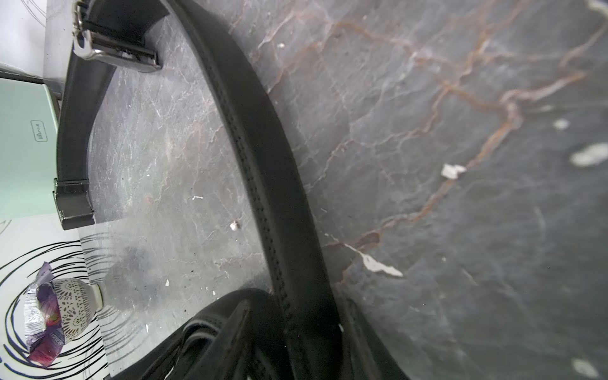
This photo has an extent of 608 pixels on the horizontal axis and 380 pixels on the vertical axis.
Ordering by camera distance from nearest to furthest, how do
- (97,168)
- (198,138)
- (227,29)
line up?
(227,29) → (198,138) → (97,168)

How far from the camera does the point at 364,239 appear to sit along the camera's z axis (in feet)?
0.298

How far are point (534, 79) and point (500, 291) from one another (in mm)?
56

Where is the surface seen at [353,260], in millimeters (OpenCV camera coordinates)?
(25, 30, 96)

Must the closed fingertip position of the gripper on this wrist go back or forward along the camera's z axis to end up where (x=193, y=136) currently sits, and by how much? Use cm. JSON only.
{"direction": "forward", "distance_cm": 4.4}

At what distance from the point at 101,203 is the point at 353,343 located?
38.1 centimetres

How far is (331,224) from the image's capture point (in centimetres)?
10.0

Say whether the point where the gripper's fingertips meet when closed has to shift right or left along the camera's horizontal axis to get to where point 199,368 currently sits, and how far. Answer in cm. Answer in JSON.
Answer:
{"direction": "left", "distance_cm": 2.9}

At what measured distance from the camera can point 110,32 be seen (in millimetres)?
137

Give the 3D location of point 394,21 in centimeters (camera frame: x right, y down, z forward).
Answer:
(2.9, -4.7, 6.4)

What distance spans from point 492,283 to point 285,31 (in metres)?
0.114

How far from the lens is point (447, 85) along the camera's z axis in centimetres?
6.1

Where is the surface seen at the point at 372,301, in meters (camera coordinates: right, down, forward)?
(0.033, 0.047, 0.095)

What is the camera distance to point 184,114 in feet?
0.465

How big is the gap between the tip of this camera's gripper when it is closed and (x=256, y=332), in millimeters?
20

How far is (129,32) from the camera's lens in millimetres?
146

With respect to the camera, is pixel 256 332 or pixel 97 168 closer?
pixel 256 332

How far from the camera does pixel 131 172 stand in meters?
0.214

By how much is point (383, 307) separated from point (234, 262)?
0.282 feet

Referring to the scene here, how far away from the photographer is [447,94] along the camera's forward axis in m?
0.061

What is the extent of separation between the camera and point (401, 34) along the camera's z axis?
6.4 centimetres

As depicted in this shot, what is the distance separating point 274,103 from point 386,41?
0.055 m

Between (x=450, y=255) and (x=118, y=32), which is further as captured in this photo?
(x=118, y=32)

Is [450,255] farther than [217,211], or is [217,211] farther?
[217,211]

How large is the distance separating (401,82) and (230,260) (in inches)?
4.87

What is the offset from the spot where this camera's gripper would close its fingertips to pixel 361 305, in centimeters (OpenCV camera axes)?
(2.9, 0.0, 0.4)

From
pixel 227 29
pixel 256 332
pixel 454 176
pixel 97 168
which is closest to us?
pixel 454 176
